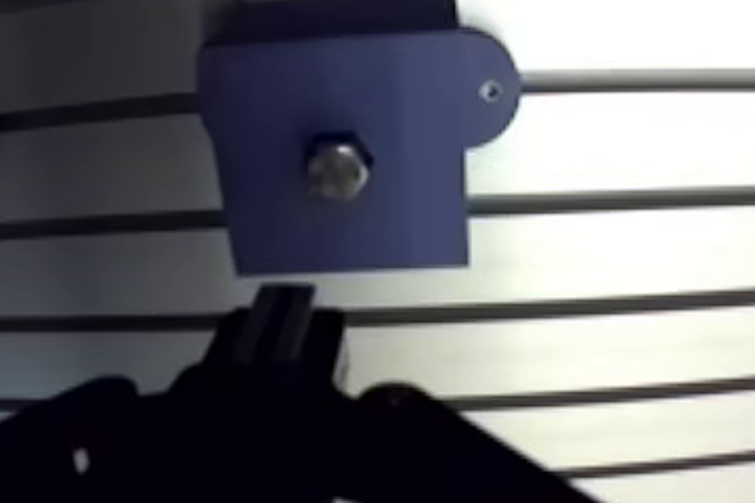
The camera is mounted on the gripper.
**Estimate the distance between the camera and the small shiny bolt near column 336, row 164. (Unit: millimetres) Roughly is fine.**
Roughly 227 millimeters

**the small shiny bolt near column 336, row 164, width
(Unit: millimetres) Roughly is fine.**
Roughly 17 millimeters

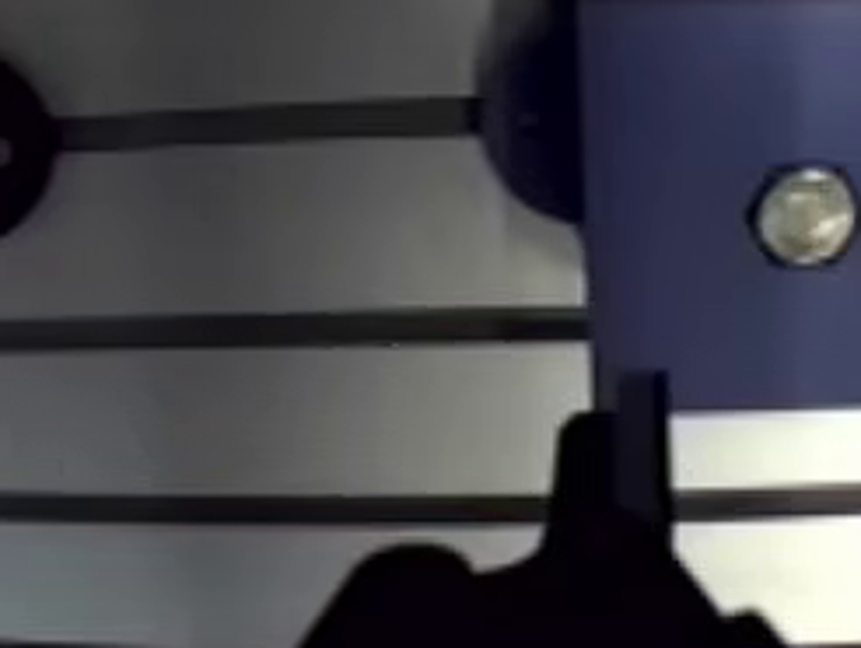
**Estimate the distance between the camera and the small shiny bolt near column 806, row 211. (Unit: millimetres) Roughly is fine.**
Roughly 224 millimeters

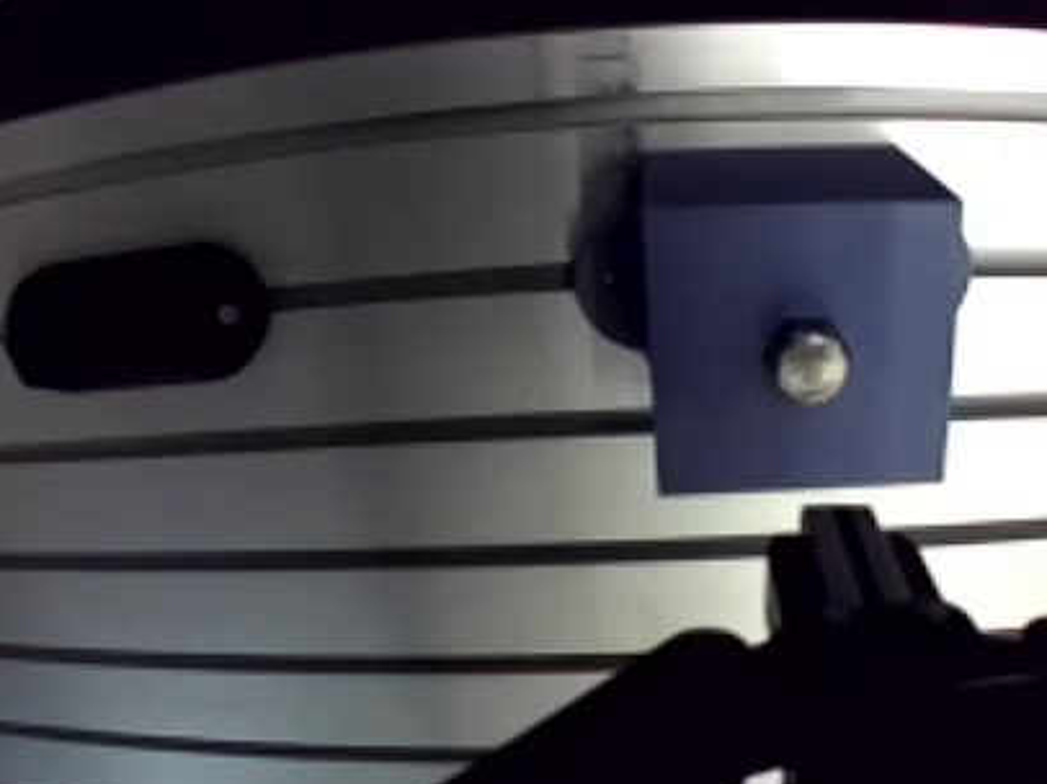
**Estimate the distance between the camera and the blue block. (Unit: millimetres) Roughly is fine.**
Roughly 220 millimeters

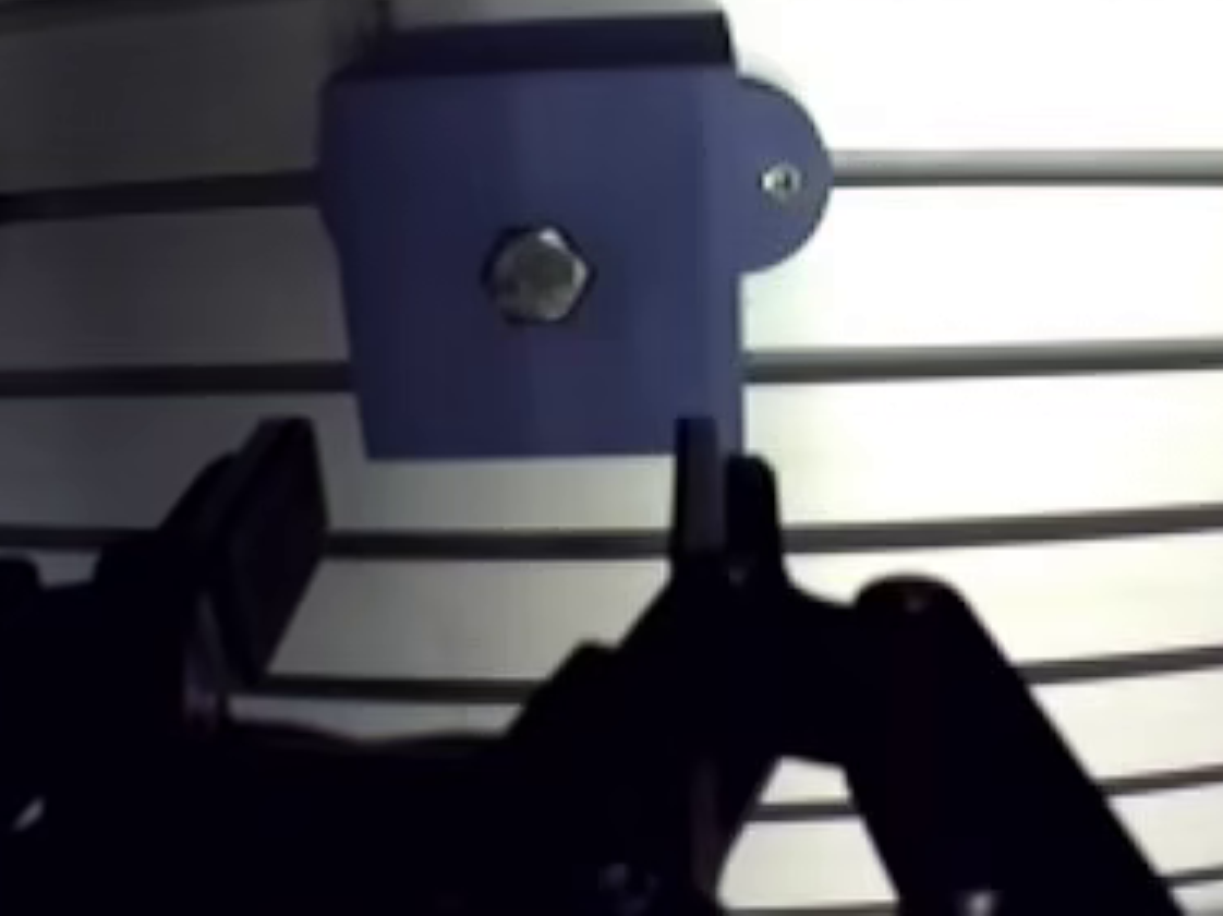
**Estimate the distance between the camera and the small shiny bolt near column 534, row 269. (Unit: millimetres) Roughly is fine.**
Roughly 221 millimeters

